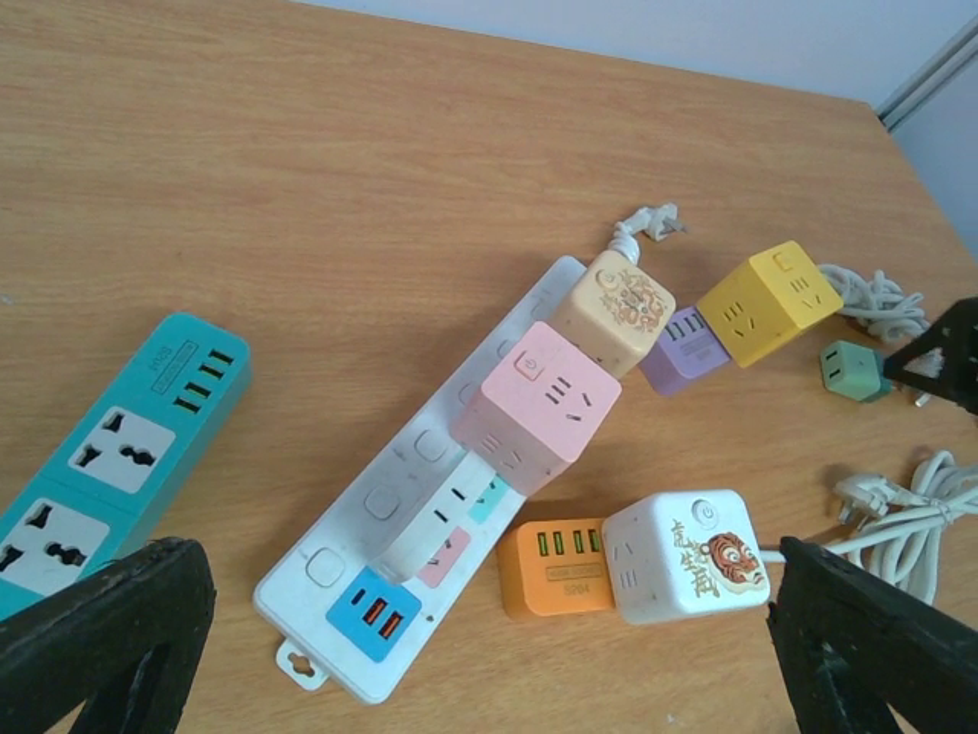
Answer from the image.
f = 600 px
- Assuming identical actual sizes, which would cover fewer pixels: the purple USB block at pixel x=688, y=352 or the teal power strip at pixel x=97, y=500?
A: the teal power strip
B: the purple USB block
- B
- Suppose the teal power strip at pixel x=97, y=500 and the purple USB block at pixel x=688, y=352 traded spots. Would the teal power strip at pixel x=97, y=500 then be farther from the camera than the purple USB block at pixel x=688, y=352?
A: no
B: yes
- B
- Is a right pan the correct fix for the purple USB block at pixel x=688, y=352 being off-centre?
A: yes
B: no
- A
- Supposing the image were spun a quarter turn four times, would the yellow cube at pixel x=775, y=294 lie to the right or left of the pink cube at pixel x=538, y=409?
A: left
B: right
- B
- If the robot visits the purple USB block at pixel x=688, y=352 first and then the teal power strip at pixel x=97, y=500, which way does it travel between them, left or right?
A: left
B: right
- A
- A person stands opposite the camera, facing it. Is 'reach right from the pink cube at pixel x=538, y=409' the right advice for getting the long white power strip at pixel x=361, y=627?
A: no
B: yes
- B
